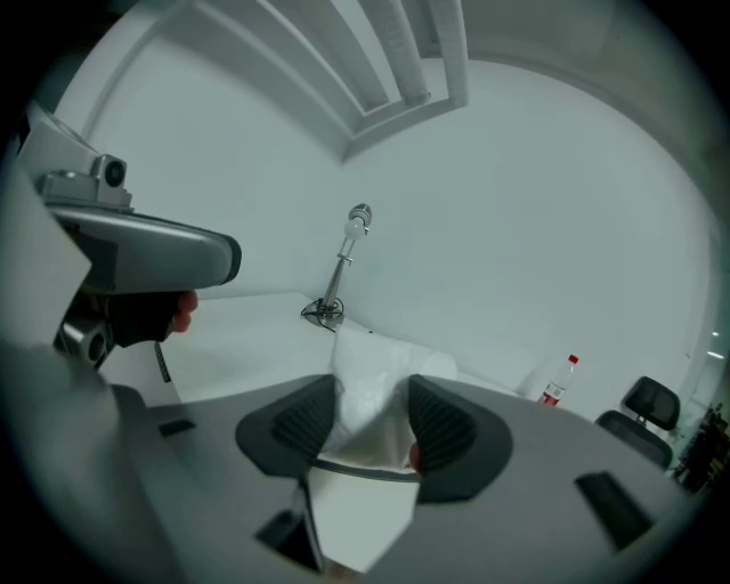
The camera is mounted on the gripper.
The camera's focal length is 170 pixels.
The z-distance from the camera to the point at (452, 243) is 56 centimeters.
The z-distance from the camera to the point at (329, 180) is 73 centimeters.
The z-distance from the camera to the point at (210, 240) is 6 centimeters.
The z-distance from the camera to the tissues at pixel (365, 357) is 12 centimeters.
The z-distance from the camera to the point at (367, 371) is 11 centimeters.
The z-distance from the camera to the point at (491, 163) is 48 centimeters.
